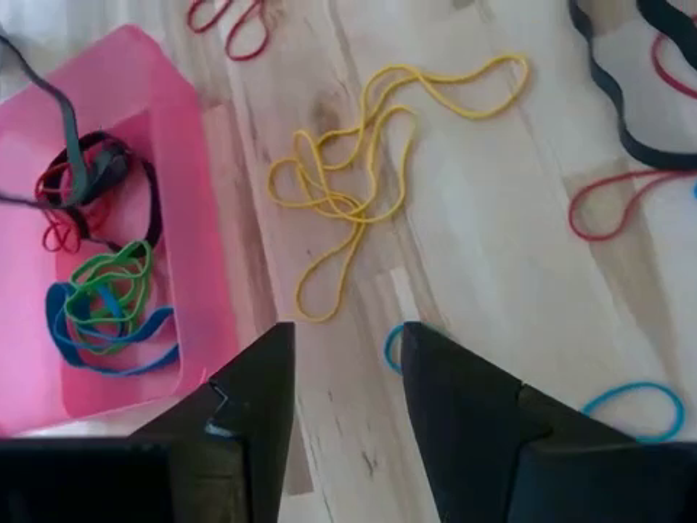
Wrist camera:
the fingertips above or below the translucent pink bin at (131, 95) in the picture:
below
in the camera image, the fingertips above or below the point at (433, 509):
above
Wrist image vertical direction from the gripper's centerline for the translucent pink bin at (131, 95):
up
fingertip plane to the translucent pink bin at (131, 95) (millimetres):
312
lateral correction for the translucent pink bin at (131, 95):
left
